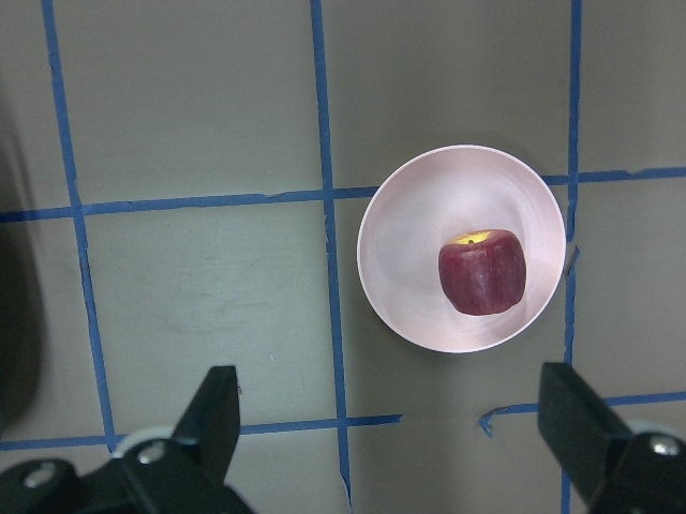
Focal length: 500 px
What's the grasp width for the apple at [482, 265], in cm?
7.3 cm.
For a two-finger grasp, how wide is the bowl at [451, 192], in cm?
19.5 cm.
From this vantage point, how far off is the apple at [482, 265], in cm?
41.9 cm.
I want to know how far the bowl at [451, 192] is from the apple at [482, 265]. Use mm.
93 mm.
